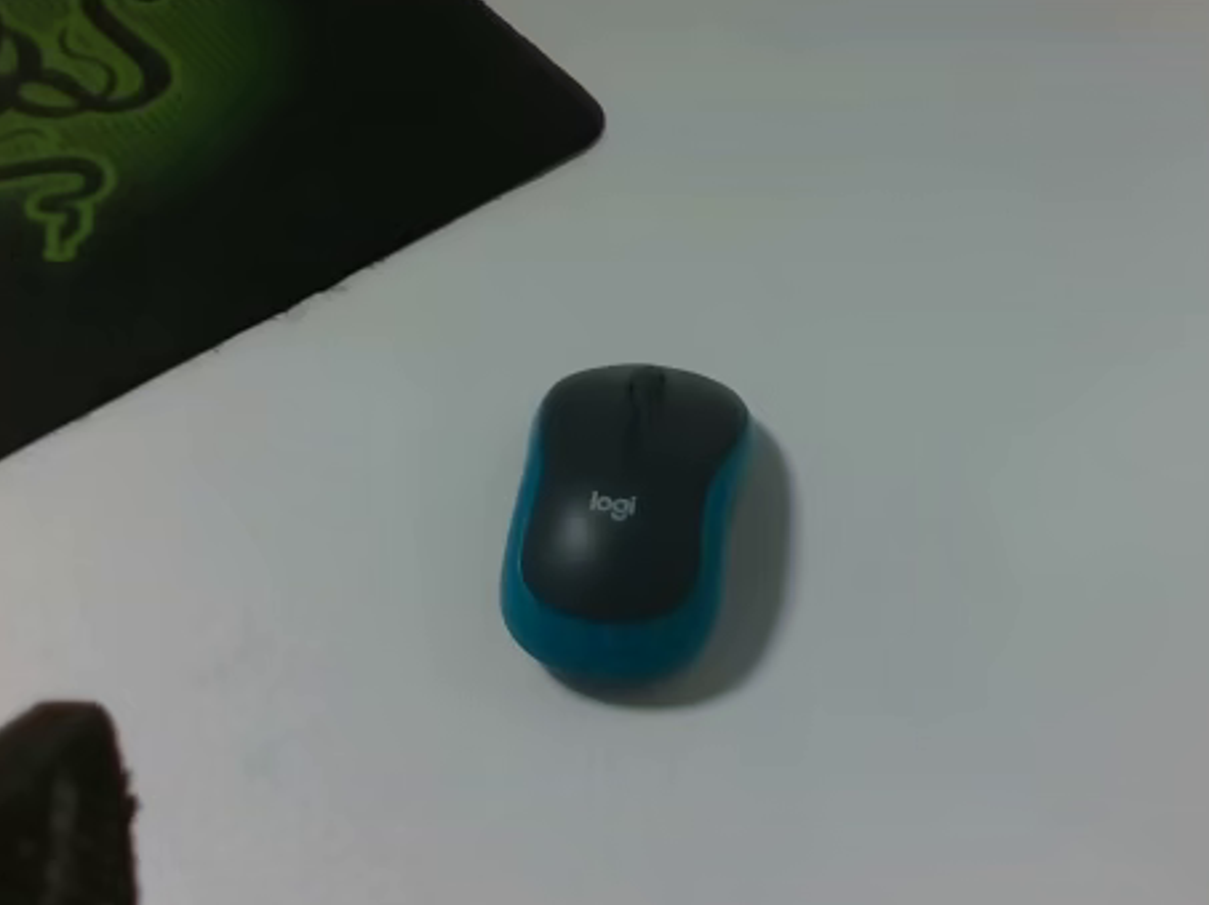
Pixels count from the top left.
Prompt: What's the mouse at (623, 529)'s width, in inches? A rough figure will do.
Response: 2

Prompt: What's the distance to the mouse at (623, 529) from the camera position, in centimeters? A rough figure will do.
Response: 39

